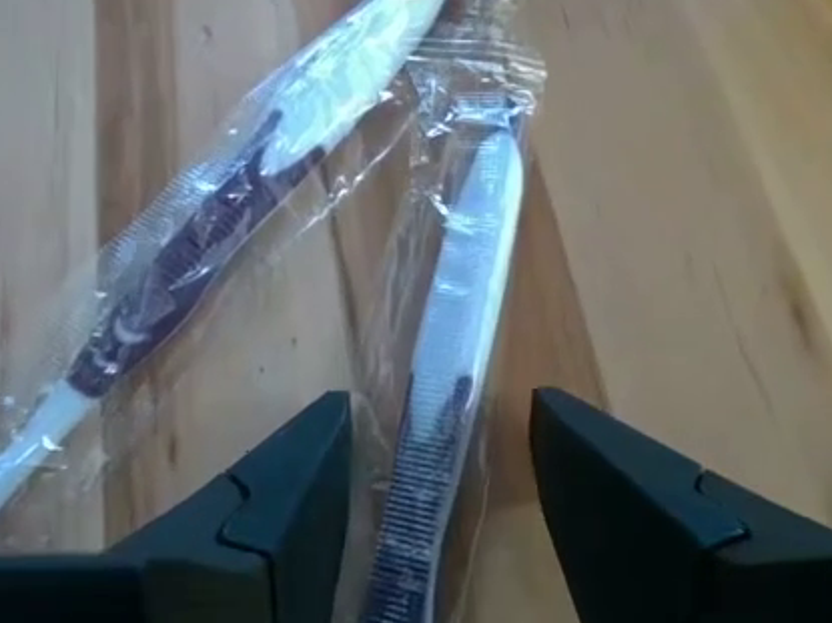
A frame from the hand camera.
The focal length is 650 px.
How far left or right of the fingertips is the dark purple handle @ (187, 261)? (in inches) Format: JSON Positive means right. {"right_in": -1.9}
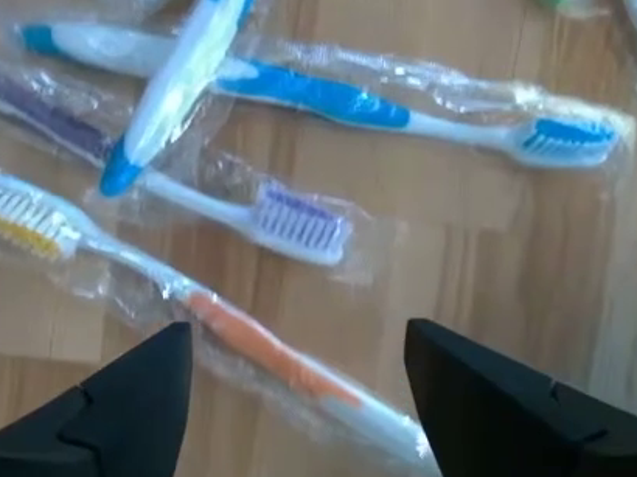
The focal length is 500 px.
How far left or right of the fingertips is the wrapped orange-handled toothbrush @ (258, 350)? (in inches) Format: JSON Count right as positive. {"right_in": -0.4}
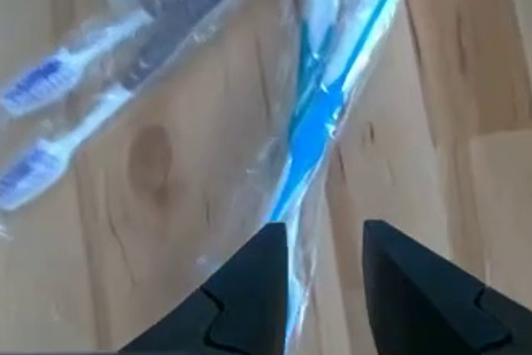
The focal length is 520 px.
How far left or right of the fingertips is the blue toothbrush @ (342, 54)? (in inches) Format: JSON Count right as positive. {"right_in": 0.5}
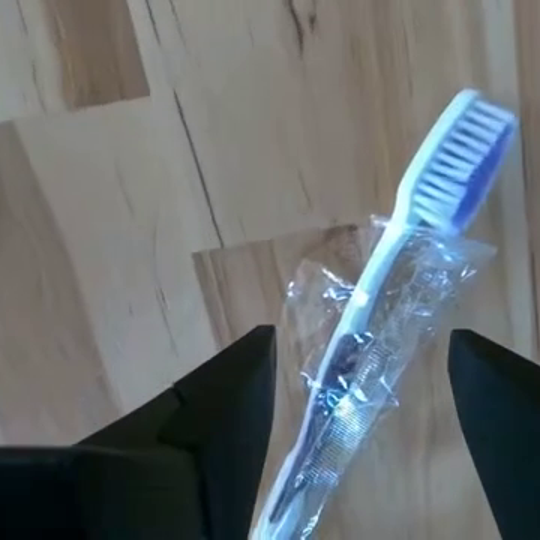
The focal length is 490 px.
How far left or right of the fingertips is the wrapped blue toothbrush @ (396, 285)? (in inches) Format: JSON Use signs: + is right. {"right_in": 0.4}
